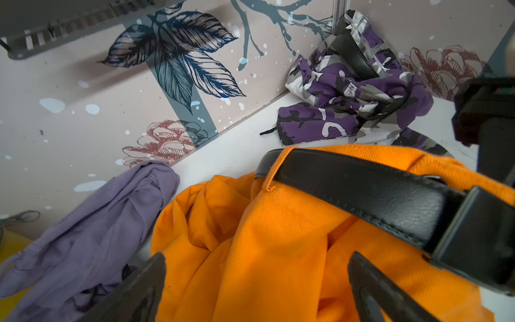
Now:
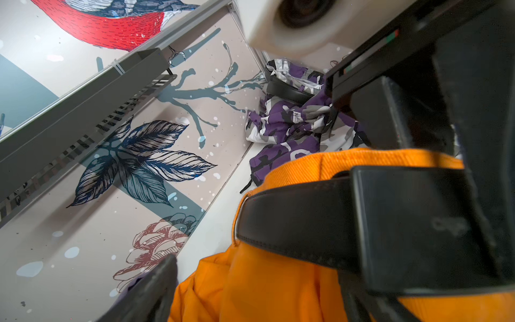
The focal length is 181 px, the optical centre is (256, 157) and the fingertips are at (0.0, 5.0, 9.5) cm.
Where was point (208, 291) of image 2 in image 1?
[216, 203]
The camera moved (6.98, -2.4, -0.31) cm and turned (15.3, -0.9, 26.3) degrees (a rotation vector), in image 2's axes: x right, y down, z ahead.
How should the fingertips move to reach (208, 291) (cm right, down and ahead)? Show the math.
Match in image 1: (216, 203)
Lens distortion: small
Without the rotation = (216, 203) rotated by (-15.3, 0.9, -26.3) degrees = (253, 272)
Disparity in x = 253 − 208 = 45 px
Pixels from centre = 253 − 256 = -3 px
Depth = (focal length × move right − pixels from centre × move ahead) / disparity = (181 × 6.98 − (-3) × (-0.31)) / 45 = (1263.38 − 0.93) / 45 = 1262.45 / 45 = 28.1 cm
Right of the camera ≈ -7.4 cm
Down from the camera ≈ 19.5 cm
Offset = (right, down, depth) − fingertips = (-7.4, 19.5, 28.1) − (0.0, 5.0, 9.5) = (-7.4, 14.5, 18.6) cm
Would the fingertips close on that exact spot? no
